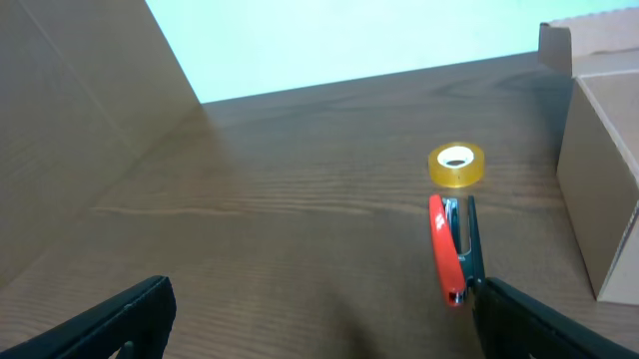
Suppose the image were accidentally flipped left-to-right. On which side of centre would the yellow tape roll at (456, 165) then be, left or right?
A: left
B: right
Answer: A
Would a rule saying the gripper must be to the right of the yellow tape roll at (456, 165), in the camera's view, be satisfied?
A: no
B: yes
Answer: A
Suppose the image is cut down the middle and the two halves trade places. Would the red stapler at (454, 244) then sit in the left-hand half?
A: yes
B: no
Answer: A
